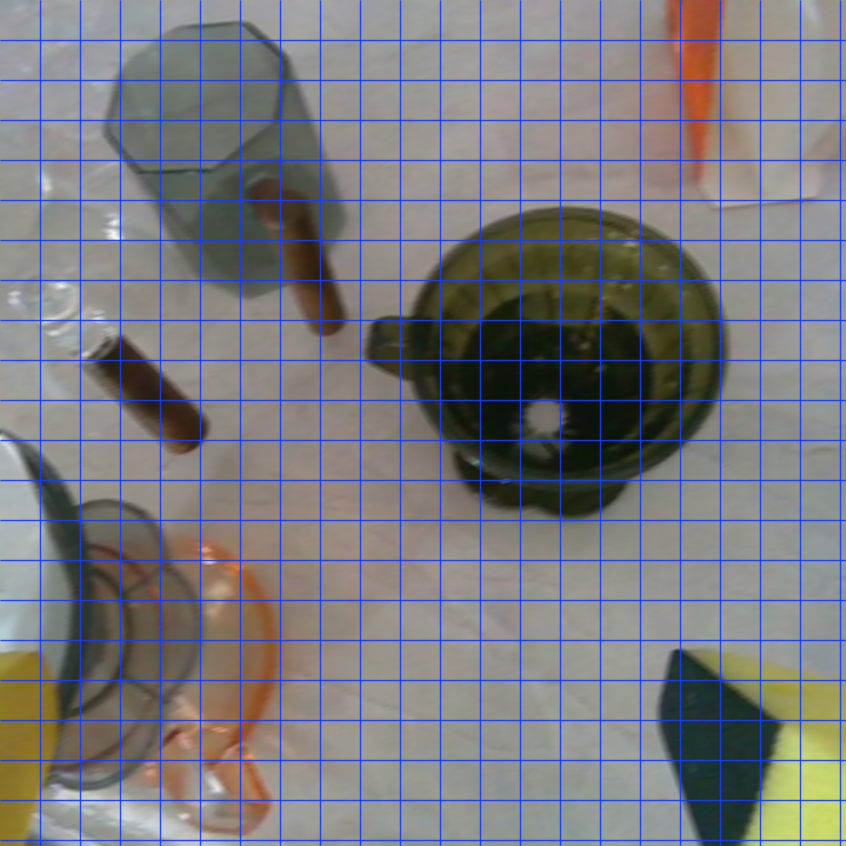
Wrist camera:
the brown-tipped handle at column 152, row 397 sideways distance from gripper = left by 8.3 centimeters
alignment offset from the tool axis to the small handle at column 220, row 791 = left by 4.4 centimeters, then down by 13.8 centimeters
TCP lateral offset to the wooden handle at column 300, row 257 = left by 2.2 centimeters
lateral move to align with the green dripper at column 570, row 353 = right by 9.1 centimeters
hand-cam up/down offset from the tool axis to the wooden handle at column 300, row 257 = up by 0.9 centimeters
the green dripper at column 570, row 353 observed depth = 29.2 centimeters
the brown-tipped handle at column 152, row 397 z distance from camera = 28.5 centimeters
